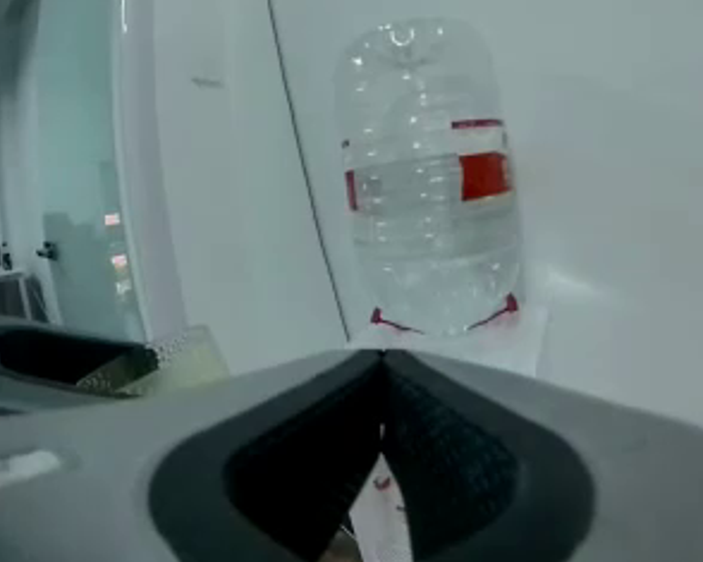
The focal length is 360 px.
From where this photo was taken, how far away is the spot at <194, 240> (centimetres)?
Roughly 87.3 centimetres.
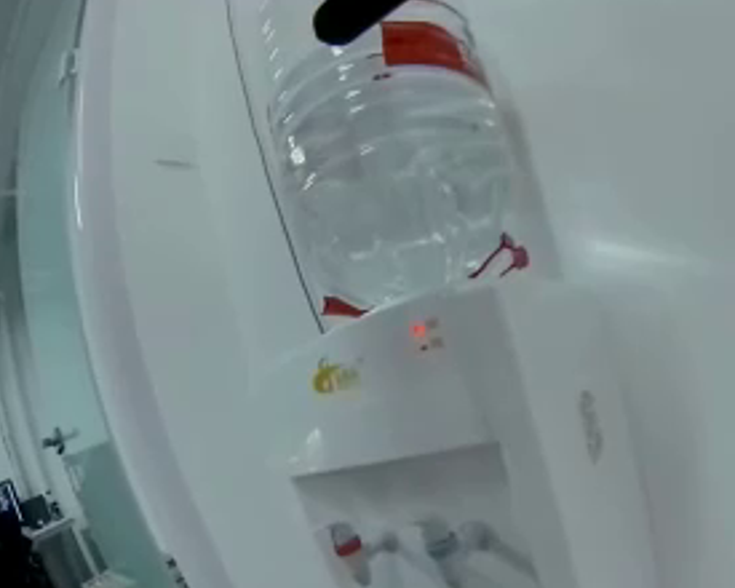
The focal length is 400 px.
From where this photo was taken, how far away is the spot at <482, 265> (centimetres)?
Roughly 39.1 centimetres.
